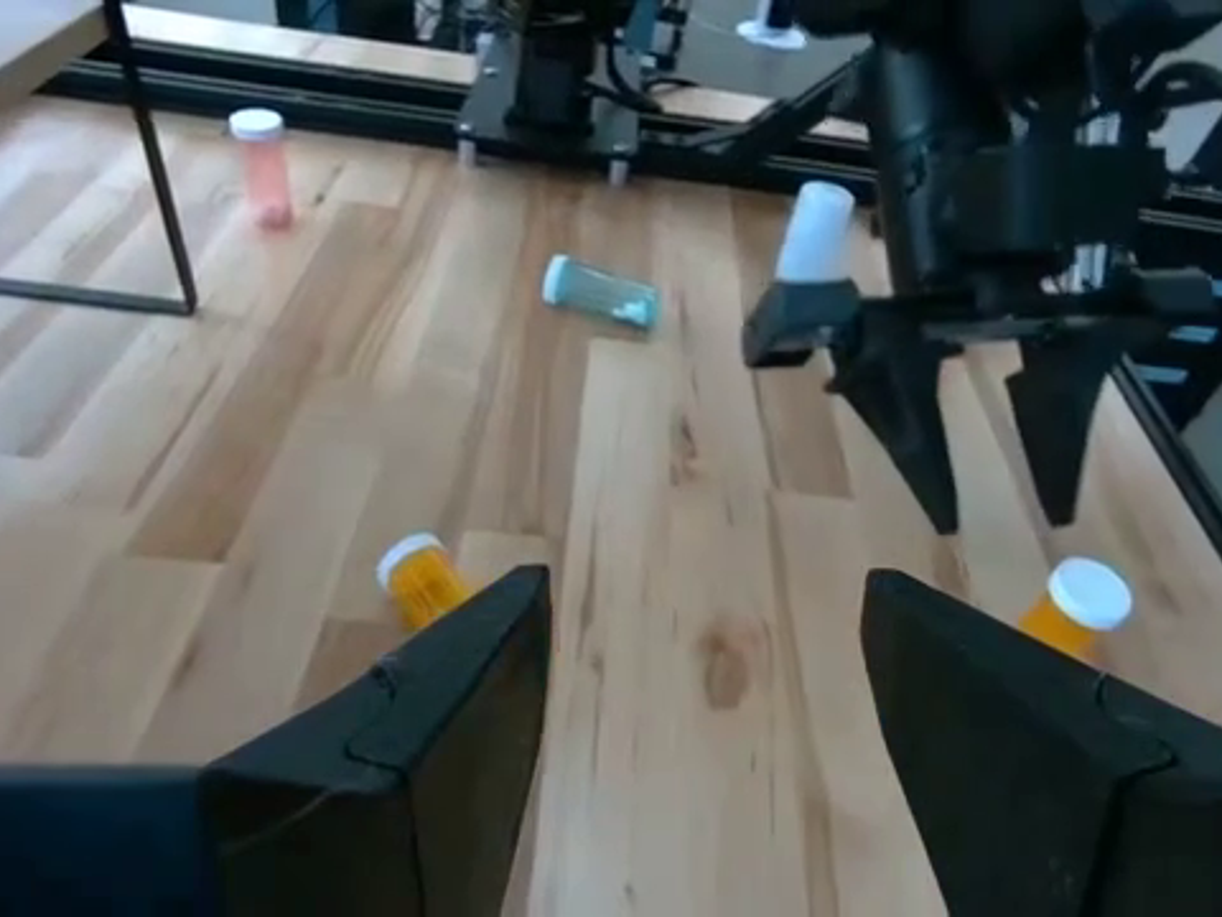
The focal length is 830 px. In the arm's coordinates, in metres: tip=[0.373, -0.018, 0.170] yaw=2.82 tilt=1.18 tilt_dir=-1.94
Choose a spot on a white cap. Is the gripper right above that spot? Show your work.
White cap: pixel (1090, 594)
Spot straight below the gripper: below the picture
Error right in the picture ≈ 0.159 m
Error up in the picture ≈ 0.111 m
Picture right, in the arm's axes = (cos(yaw), sin(yaw)) = (cos(2.82), sin(2.82)) = (-0.949, 0.316)
Picture up, in the arm's axes = (-sin(yaw), cos(yaw)) = (-0.316, -0.949)
Move = error right * picture right + error up * picture up = 0.159 * (-0.949, 0.316) + 0.111 * (-0.316, -0.949) = (-0.186, -0.055) m
New position = tip + move = (0.373, -0.018) + (-0.186, -0.055) = (0.187, -0.073) m
Distance to move = sqrt((-0.186)^2 + (-0.055)^2) = 0.194 m
Lined up (within 0.02 m)? 0.194 >= 0.02, so no
